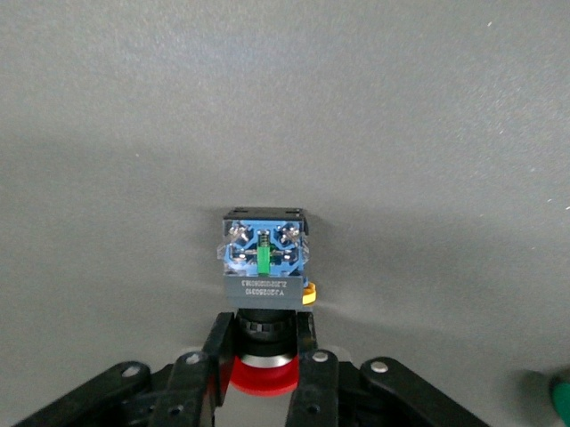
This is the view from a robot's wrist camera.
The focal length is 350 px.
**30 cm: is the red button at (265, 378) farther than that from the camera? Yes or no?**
no

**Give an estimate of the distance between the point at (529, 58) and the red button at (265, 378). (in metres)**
0.177 m

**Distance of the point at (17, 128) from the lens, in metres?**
0.162 m

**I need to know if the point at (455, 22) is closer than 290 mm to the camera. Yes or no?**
yes

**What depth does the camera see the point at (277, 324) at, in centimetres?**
14.3 cm

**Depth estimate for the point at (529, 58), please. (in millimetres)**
147 mm

